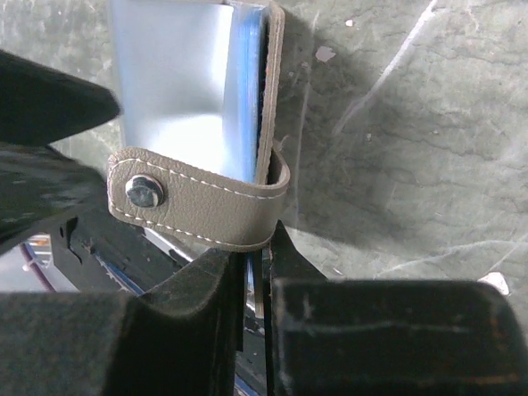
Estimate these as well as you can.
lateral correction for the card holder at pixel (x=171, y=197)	left
